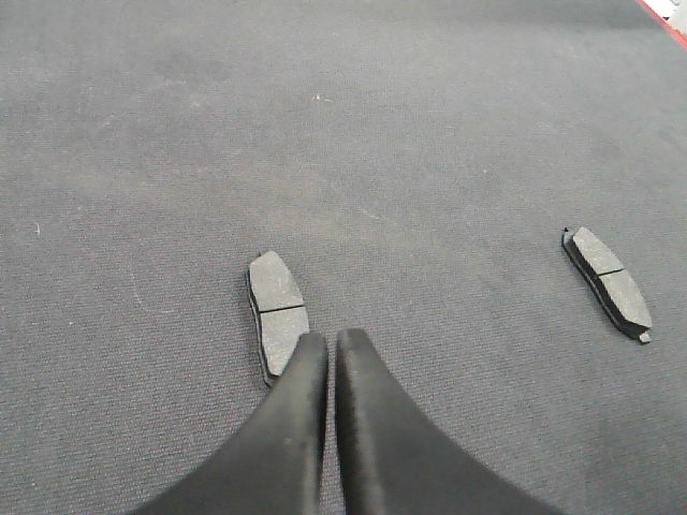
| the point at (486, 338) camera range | 15.8 in |
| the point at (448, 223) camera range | 18.2 in |
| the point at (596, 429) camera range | 14.8 in |
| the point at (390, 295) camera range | 15.9 in |
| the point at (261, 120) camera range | 19.3 in |
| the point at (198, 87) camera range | 19.6 in |
